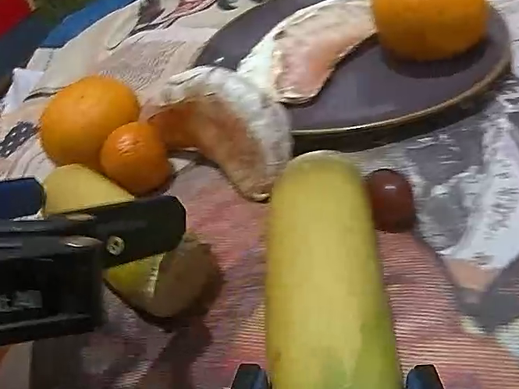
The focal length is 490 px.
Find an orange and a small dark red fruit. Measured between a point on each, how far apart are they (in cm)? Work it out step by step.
Orange: pixel (429, 8), depth ≈ 22.4 cm
Small dark red fruit: pixel (392, 199), depth ≈ 17.6 cm
Offset across the image ≈ 11.3 cm
Depth offset = 22.4 - 17.6 = 4.8 cm
Distance = √(offset across the image² + depth offset²) = √(11.3² + 4.8²) = 12.3 cm
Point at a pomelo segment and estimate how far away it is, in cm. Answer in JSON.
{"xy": [316, 59], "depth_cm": 26.1}
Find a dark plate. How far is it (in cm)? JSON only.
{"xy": [472, 75], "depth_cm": 23.1}
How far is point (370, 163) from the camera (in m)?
0.207
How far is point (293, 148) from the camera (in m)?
0.224
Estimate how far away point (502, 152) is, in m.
0.195
